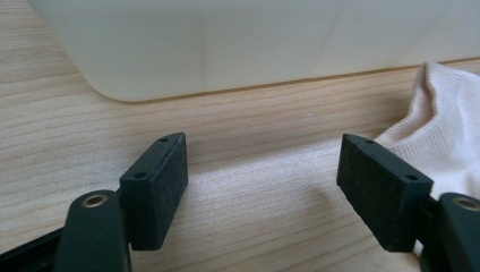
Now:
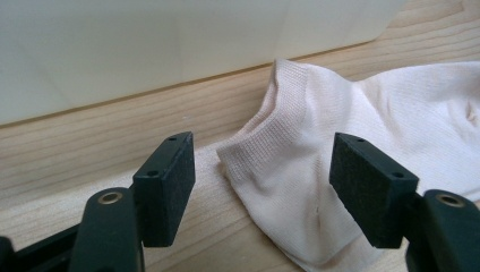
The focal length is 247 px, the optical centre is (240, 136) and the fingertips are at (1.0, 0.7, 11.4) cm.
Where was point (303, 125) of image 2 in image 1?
[457, 136]
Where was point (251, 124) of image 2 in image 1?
[399, 129]
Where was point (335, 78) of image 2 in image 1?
out of view
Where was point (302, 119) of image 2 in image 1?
[457, 130]
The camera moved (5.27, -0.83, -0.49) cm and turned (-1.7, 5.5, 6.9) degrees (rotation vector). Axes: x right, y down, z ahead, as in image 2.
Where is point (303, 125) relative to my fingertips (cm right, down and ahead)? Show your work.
Same point in image 1: (457, 136)
Lens distortion: small
Corrected for the turn = (457, 136) rotated by (1.7, -5.5, -6.9) degrees = (417, 106)
Parallax in x = 417 - 303 = 114 px
Pixels from centre = 417 - 240 = 177 px
Depth = (focal length × move right - pixels from centre × move ahead) / parallax = (247 × 5.27 - 177 × (-0.49)) / 114 = (1301.69 - (-86.73)) / 114 = 1388.42 / 114 = 12.2 cm
Right of the camera = (x - centre x) × depth / focal length = (303 - 240) × 12.2 / 247 = 3.1 cm
Down from the camera = (y - centre y) × depth / focal length = (125 - 136) × 12.2 / 247 = -0.5 cm
Offset = (right, down, depth) - fingertips = (3.1, -0.5, 12.2) - (1.0, 0.7, 11.4) = (2.1, -1.2, 0.8) cm
Is that point where the fingertips would close? maybe
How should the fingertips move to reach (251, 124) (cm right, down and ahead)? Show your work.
Same point in image 1: (399, 129)
Lens distortion: small
Corrected for the turn = (399, 129) rotated by (1.7, -5.5, -6.9) degrees = (365, 106)
Parallax in x = 365 - 251 = 114 px
Pixels from centre = 365 - 240 = 125 px
Depth = (focal length × move right - pixels from centre × move ahead) / parallax = (247 × 5.27 - 125 × (-0.49)) / 114 = (1301.69 - (-61.25)) / 114 = 1362.94 / 114 = 12.0 cm
Right of the camera = (x - centre x) × depth / focal length = (251 - 240) × 12.0 / 247 = 0.5 cm
Down from the camera = (y - centre y) × depth / focal length = (124 - 136) × 12.0 / 247 = -0.6 cm
Offset = (right, down, depth) - fingertips = (0.5, -0.6, 12.0) - (1.0, 0.7, 11.4) = (-0.5, -1.3, 0.6) cm
Is that point where the fingertips would close? maybe
